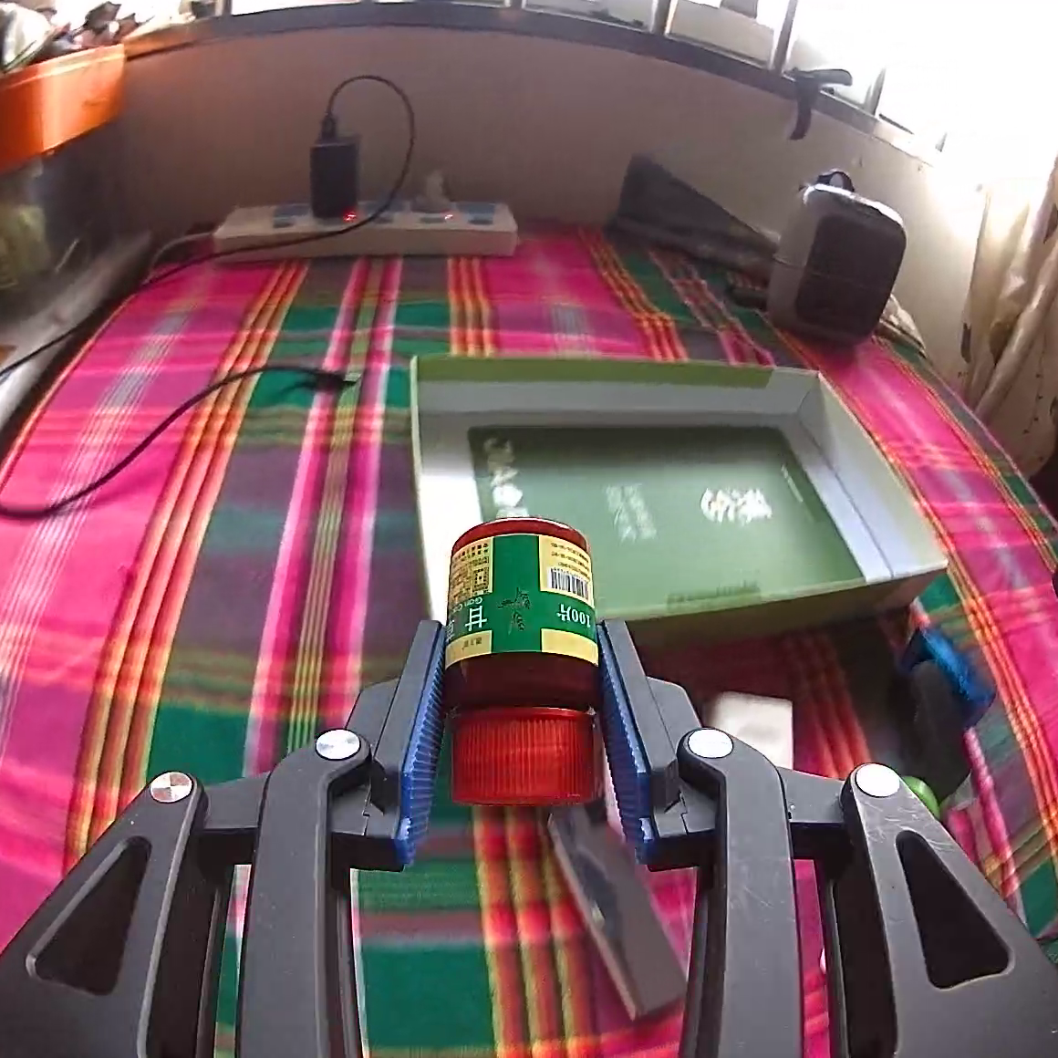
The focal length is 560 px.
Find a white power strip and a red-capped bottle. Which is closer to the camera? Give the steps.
White power strip: pixel (470, 228), depth ≈ 41.9 cm
Red-capped bottle: pixel (520, 680), depth ≈ 9.4 cm
Comparison: 9.4 < 41.9
Answer: red-capped bottle
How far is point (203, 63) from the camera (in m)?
0.349
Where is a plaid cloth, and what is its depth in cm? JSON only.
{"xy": [206, 615], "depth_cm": 18.9}
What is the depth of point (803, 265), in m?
0.381
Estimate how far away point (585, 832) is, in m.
0.145
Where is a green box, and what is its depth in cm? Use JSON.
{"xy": [799, 524], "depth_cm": 26.2}
